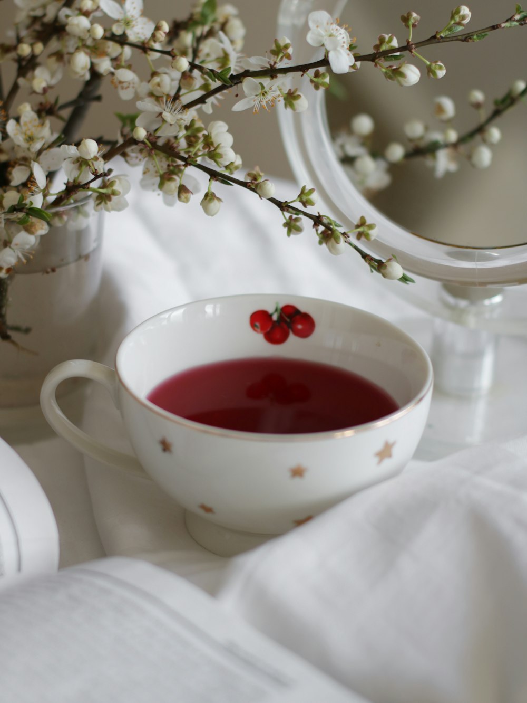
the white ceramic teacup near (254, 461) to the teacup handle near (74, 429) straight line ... 85 mm
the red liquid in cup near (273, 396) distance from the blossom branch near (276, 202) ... 78 mm
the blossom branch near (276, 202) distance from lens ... 369 mm
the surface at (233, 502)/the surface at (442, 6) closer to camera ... the surface at (233, 502)
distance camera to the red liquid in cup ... 415 mm
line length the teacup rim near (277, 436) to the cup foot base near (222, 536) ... 60 mm
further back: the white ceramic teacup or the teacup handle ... the teacup handle
